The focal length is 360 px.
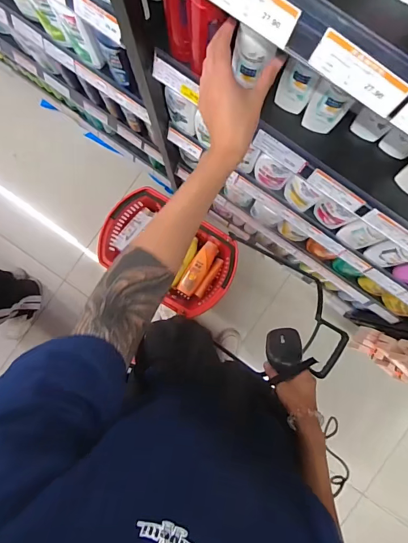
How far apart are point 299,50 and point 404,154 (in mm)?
310

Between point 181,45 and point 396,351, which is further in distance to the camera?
point 396,351

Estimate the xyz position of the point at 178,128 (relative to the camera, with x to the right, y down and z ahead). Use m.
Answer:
(-0.060, -0.334, 0.840)

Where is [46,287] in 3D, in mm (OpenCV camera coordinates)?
(-721, 72, 1634)

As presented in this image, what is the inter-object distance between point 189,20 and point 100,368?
456mm

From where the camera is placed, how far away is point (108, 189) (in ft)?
6.13

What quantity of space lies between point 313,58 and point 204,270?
40.02 inches

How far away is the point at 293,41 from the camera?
356 mm

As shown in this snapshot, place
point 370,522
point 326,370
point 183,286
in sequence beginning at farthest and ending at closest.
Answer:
point 370,522, point 183,286, point 326,370

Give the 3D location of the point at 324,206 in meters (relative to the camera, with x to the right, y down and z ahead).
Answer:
(0.262, -0.142, 0.787)

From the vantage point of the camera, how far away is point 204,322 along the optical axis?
1607 mm

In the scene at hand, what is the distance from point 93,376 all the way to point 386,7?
451mm

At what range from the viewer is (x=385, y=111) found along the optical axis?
360 millimetres

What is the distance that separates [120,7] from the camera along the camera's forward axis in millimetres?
463

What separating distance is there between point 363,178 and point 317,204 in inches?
8.08

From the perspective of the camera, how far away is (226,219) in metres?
1.45

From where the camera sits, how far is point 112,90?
0.89m

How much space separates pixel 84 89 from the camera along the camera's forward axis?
109.2cm

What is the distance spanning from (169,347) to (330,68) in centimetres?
56.1

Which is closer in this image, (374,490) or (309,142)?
(309,142)

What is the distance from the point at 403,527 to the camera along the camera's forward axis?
1.63 m

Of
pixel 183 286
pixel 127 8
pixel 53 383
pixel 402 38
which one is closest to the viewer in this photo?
pixel 53 383

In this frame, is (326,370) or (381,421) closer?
(326,370)
